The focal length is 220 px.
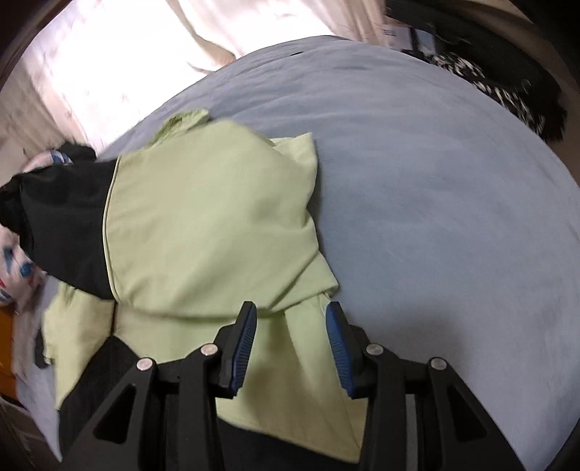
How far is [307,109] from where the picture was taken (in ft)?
0.947

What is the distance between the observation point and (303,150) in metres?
0.215

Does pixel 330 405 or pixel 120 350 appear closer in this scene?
pixel 330 405

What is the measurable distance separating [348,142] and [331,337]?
209 mm

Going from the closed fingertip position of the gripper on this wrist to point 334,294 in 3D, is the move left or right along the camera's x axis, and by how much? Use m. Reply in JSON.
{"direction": "right", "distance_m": 0.029}

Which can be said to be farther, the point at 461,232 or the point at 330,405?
the point at 461,232

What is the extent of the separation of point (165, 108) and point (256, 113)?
26.88 inches

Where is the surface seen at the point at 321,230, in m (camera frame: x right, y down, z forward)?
(0.026, -0.015, 0.179)

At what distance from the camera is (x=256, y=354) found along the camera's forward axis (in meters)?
0.137

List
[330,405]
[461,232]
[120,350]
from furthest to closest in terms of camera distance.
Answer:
[120,350]
[461,232]
[330,405]

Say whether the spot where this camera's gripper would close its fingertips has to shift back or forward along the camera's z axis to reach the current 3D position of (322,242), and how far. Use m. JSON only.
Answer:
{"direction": "forward", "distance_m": 0.044}

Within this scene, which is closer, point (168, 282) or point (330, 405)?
point (330, 405)

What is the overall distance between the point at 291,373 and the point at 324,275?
6.9cm

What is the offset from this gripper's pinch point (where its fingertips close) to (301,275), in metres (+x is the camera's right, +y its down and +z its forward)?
(0.007, -0.019, 0.019)

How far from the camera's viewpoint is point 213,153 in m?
0.191

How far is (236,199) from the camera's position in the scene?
6.35 inches

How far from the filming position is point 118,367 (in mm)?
161

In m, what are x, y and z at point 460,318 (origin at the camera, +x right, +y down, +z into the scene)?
(0.110, 0.045, 0.106)

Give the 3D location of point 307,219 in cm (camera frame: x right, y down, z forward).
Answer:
(1.3, -2.3, 16.7)

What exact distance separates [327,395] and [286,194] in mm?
145

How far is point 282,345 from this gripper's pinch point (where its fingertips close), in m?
0.028

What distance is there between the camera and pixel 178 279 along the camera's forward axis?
15.2 cm

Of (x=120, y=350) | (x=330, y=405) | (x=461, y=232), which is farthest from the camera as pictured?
(x=120, y=350)

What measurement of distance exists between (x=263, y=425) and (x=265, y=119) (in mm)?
384

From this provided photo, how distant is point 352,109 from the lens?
25.5cm

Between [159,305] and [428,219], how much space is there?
0.227m

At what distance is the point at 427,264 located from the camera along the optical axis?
5.28 inches
